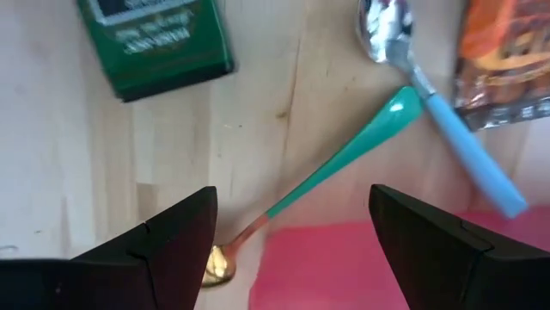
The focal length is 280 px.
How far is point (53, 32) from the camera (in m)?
0.146
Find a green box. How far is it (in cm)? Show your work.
Position in the image: (155, 39)
Opposite edges: (97, 52), (221, 19)
Span in pixels = √((221 − 97)² + (52 − 19)²) = 128 px
Real span ≈ 5.6 cm
Distance = focal length × real span ÷ span in pixels = 280 × 5.6 ÷ 128 = 12.2 cm
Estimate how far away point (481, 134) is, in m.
0.164
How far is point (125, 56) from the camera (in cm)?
12.1
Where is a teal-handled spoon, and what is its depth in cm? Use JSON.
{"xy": [345, 159], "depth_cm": 15.9}
